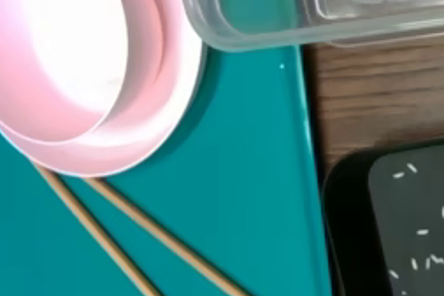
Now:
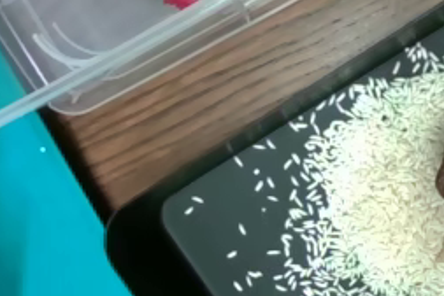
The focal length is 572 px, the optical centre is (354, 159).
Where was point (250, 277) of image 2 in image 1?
[430, 260]
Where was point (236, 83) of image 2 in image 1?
out of view
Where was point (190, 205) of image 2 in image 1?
[402, 171]
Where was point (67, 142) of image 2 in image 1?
[310, 68]
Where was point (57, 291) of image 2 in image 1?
[238, 201]
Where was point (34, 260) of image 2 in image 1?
[229, 164]
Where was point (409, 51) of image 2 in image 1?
out of view
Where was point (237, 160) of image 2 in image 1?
out of view
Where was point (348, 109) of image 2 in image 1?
out of view
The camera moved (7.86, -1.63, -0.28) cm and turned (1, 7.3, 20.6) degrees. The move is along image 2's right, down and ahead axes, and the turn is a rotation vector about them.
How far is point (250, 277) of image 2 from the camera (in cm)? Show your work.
Match in image 1: (430, 260)
Lens distortion: small
Corrected for the turn = (430, 260) rotated by (-1, -7.3, -20.6) degrees = (390, 249)
Disparity in x = 390 − 250 = 140 px
Pixels from centre = 390 − 354 = 36 px
Depth = (focal length × move right − pixels from centre × move ahead) ÷ disparity = (572 × 7.86 − 36 × (-0.28)) ÷ 140 = (4495.92 − (-10.08)) ÷ 140 = 4506 ÷ 140 = 32.2 cm
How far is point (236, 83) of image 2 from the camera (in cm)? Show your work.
Match in image 1: out of view, so can't triangulate
Depth by eye ≈ 29.3 cm
